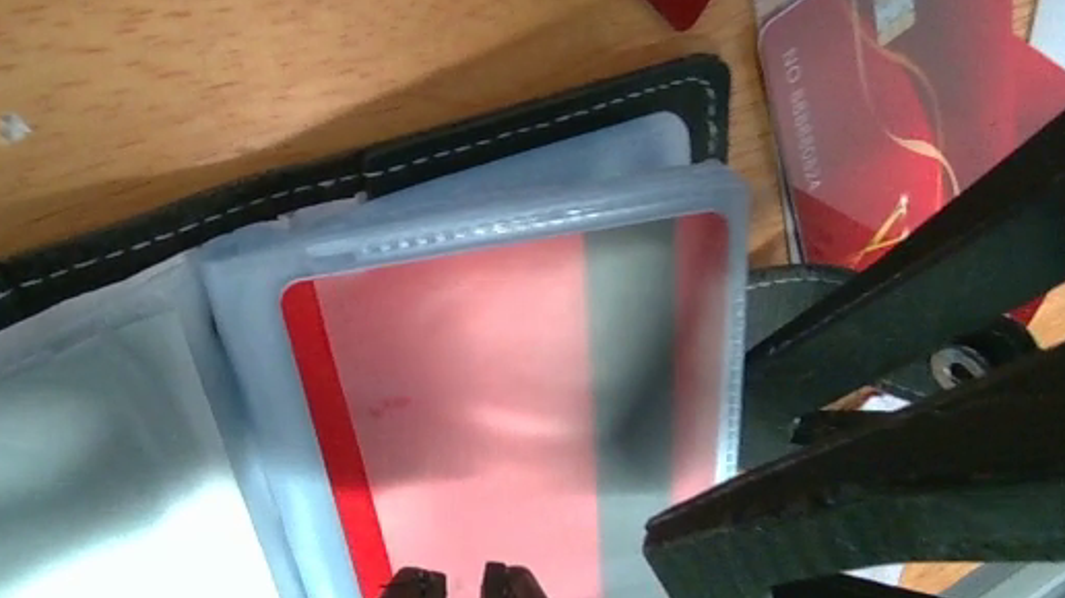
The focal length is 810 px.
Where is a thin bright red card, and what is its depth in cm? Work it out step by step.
Location: (517, 401)
Edge pixels: (337, 502), (719, 434)
Span in the image = sqrt((719 - 337)^2 + (502 - 434)^2) = 388 px
Physical span ≈ 5.4 cm
Distance from the camera = focal length * physical span / span in the image = 810 * 5.4 / 388 = 11.3 cm
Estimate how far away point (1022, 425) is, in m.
0.066
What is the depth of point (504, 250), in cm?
9.5
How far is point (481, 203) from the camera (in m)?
0.095
